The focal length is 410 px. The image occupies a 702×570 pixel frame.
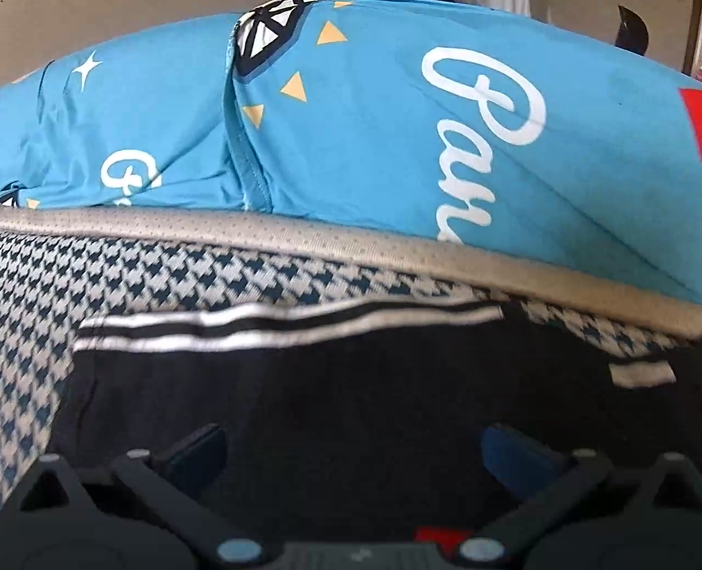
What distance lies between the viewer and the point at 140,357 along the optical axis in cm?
21.4

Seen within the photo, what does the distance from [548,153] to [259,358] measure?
0.22 metres

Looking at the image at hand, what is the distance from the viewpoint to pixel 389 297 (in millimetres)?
242

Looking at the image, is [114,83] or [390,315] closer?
[390,315]

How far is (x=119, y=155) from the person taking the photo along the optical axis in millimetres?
325

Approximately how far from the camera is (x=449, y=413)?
18.0 centimetres

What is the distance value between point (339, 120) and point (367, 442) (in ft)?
0.68

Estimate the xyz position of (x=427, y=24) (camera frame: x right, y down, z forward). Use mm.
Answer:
(50, -179, 235)

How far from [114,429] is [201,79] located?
0.842 ft

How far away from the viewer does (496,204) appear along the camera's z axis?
0.869 ft

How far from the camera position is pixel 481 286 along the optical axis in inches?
10.08

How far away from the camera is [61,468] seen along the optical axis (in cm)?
7.2

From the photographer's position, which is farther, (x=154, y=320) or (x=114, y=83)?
(x=114, y=83)

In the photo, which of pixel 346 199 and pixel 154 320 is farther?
pixel 346 199

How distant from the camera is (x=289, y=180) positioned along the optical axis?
0.29 m

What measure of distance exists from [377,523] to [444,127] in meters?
0.23

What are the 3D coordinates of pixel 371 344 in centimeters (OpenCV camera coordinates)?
(1.0, 3.1, 21.3)

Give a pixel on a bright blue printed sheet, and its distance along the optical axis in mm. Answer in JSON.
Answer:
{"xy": [379, 135], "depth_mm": 266}
